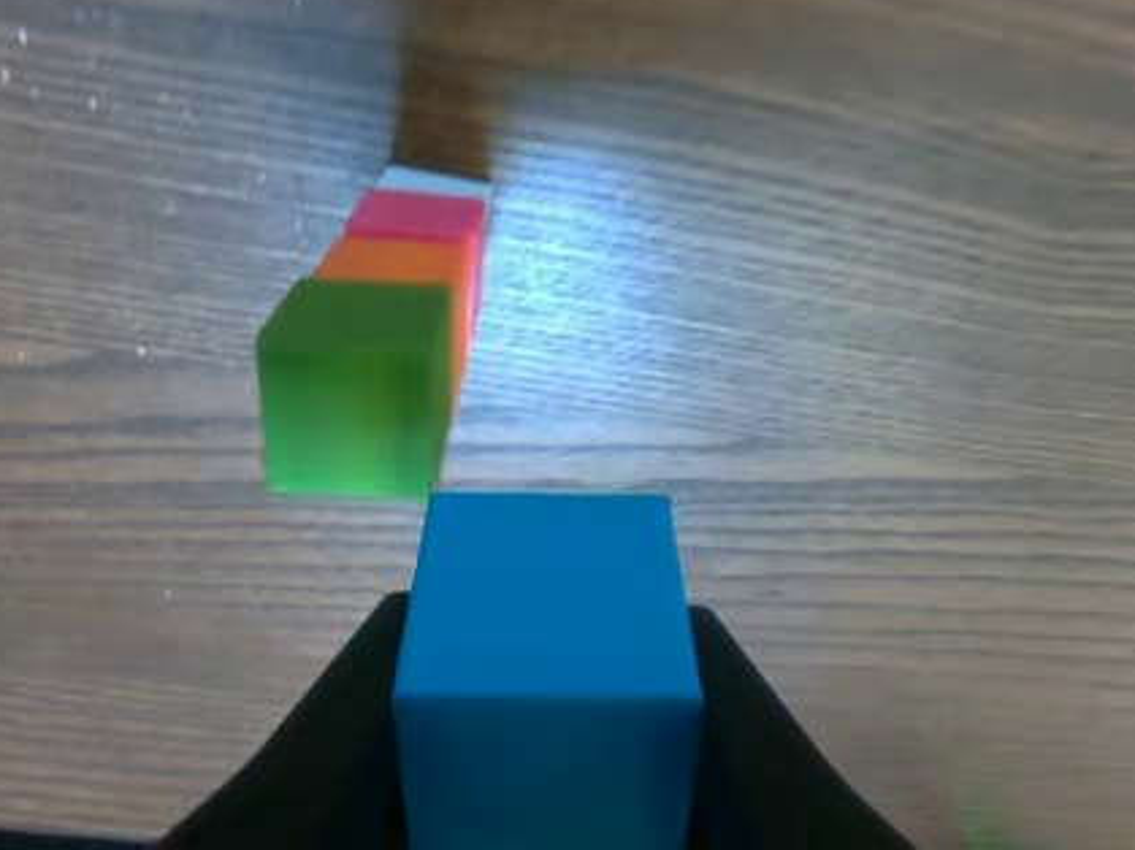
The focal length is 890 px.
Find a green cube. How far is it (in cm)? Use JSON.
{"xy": [358, 334], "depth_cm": 13.4}
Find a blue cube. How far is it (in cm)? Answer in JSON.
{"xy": [543, 697], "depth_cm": 7.2}
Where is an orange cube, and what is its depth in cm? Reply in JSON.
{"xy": [369, 258], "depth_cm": 16.1}
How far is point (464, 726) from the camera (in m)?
0.075
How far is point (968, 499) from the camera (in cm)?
26.1
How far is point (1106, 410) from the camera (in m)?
0.248
